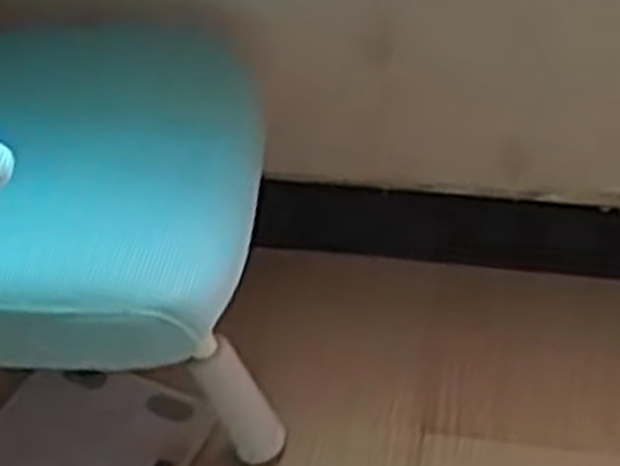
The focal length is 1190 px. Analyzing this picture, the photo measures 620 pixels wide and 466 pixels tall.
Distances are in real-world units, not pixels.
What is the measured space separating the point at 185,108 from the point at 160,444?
450 millimetres

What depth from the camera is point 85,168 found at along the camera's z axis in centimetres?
118.8

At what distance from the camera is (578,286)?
1.711 metres

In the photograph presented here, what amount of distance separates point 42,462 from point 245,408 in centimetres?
27.7

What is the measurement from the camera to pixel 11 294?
106.6 centimetres

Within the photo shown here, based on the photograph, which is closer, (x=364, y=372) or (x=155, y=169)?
(x=155, y=169)

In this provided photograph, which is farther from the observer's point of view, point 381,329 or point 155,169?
point 381,329

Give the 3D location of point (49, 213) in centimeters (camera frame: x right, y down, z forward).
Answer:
(-25.6, -1.9, 115.6)

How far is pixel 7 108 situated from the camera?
1292 mm

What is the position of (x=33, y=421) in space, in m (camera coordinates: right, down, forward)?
(-0.350, 0.239, 1.494)

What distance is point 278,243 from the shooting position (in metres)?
1.817

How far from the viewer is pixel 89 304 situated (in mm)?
1054

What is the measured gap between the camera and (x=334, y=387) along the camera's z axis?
1.509 m

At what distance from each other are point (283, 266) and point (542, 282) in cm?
37.1

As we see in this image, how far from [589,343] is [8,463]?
0.770 m

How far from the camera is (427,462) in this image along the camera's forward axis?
4.843ft

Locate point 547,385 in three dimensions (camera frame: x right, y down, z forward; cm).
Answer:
(30.1, 19.4, 154.2)

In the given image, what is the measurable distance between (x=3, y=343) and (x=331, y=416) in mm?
532

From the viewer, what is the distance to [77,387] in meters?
1.536

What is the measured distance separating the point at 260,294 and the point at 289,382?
0.155 m
